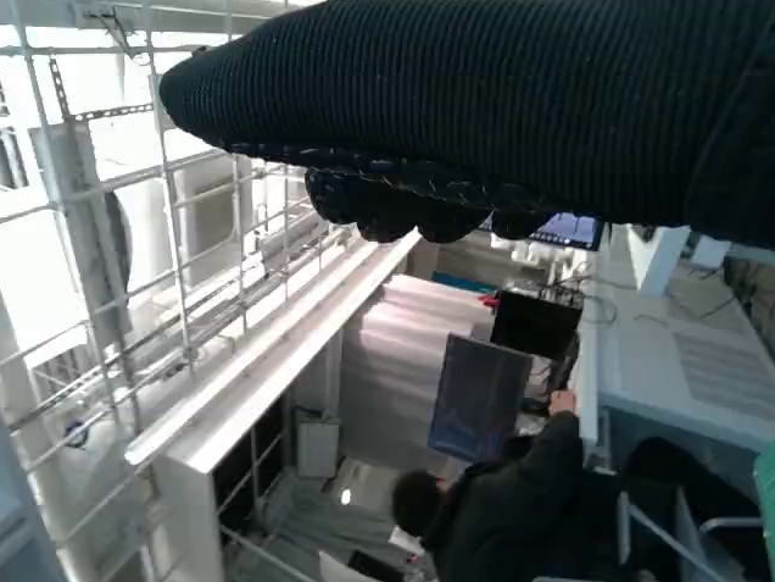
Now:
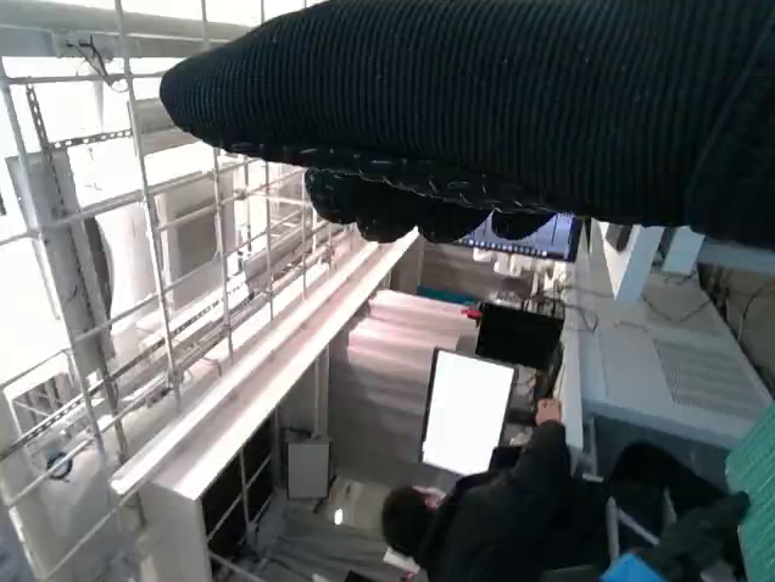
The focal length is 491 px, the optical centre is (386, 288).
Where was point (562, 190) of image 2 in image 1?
on the gripper
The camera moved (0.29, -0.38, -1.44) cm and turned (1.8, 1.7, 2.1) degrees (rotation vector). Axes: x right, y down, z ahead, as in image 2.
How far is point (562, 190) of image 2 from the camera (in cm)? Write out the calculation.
Match in image 1: it moves with the camera, so can't triangulate
Estimated depth ≈ 6.4 cm
